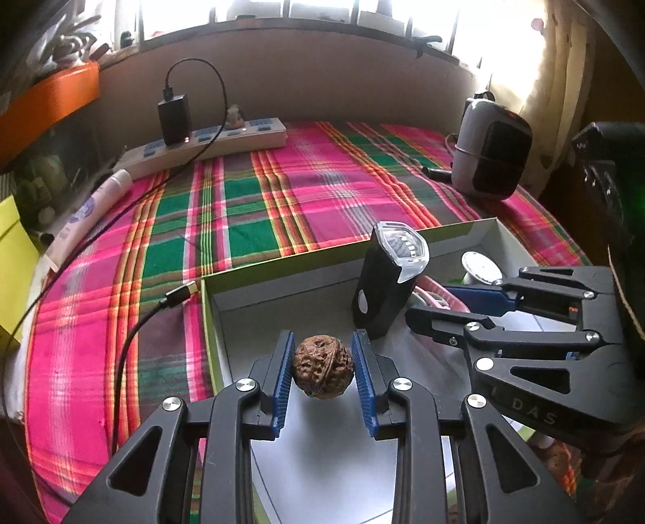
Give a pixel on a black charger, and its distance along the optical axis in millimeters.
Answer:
(210, 141), 270 millimeters

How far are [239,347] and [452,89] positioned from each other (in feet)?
2.390

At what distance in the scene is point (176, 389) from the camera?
0.370 ft

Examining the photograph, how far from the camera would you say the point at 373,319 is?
12.5cm

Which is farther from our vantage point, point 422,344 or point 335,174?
point 335,174

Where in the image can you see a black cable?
(153, 310)

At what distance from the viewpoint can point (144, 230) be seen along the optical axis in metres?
0.189

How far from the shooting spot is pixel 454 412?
6.4cm

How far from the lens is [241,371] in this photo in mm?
123

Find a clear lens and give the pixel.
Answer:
(404, 246)

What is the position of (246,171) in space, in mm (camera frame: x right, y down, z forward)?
(-88, -119, 260)

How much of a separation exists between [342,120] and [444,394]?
1.590 ft

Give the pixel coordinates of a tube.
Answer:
(88,213)

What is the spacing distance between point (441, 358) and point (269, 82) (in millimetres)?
498

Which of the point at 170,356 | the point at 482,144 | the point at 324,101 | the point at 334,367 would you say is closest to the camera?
the point at 334,367

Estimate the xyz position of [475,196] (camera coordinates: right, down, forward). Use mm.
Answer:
(201, -102, 271)

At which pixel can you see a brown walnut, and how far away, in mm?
(322, 372), 98 mm

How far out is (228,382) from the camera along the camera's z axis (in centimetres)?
11.0

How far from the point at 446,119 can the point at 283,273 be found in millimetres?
664

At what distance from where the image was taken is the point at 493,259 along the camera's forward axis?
19.9 cm

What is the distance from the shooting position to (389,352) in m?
0.139

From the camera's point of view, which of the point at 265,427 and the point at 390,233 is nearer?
the point at 265,427
